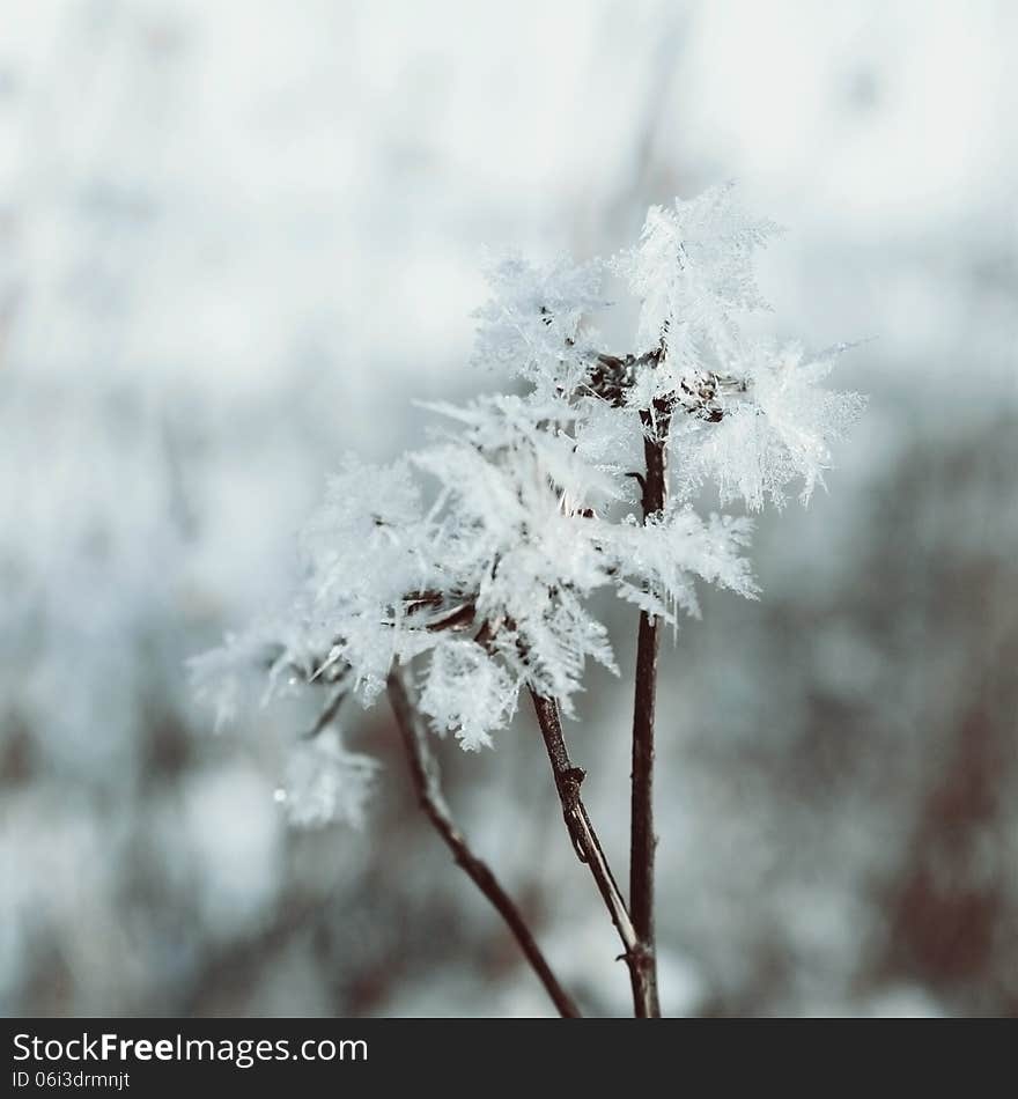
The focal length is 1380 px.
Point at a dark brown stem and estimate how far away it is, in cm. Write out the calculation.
Pixel: (643, 739)
Opposite edges: (643, 1017), (662, 406)
Apparent size = √((662 − 643)² + (1017 − 406)²) = 611 px
True size ≈ 5.4 cm
Depth = focal length × true size / apparent size = 1380 × 5.4 / 611 = 12.2 cm
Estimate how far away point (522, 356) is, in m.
0.122
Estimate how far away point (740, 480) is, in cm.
12.2
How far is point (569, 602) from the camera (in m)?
0.113
